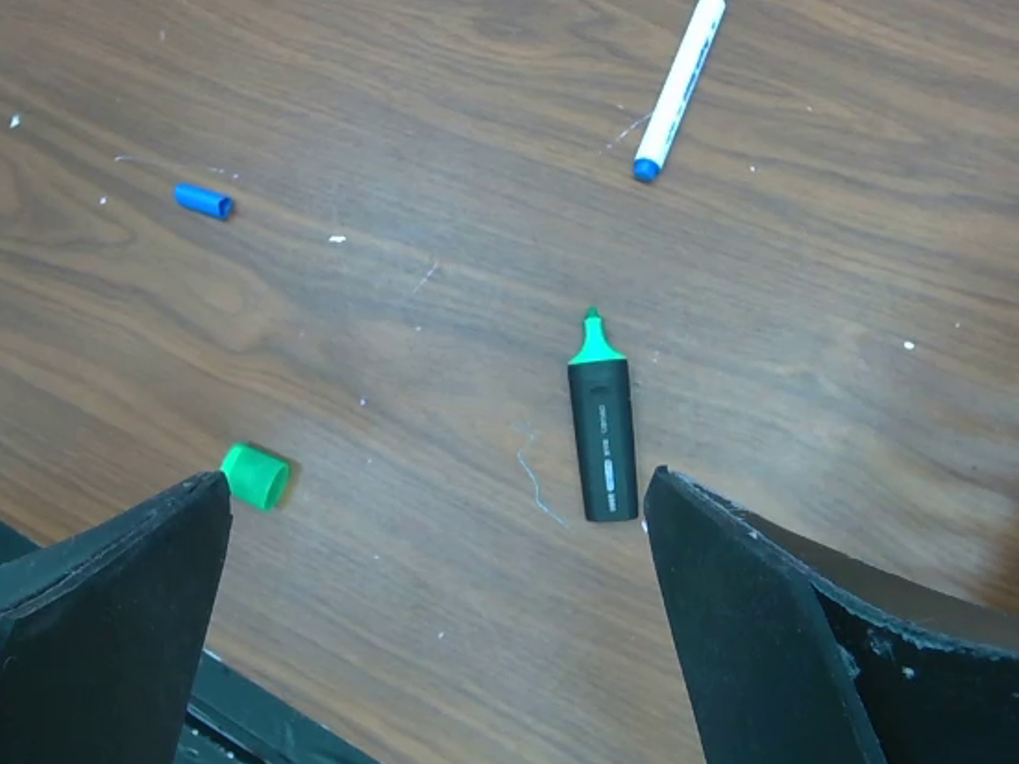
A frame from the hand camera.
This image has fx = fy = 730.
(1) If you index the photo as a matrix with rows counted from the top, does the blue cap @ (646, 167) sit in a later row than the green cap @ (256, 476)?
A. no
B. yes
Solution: A
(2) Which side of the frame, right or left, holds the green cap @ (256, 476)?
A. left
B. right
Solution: A
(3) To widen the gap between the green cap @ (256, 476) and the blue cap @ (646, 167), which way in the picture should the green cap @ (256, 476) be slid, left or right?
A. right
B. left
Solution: B
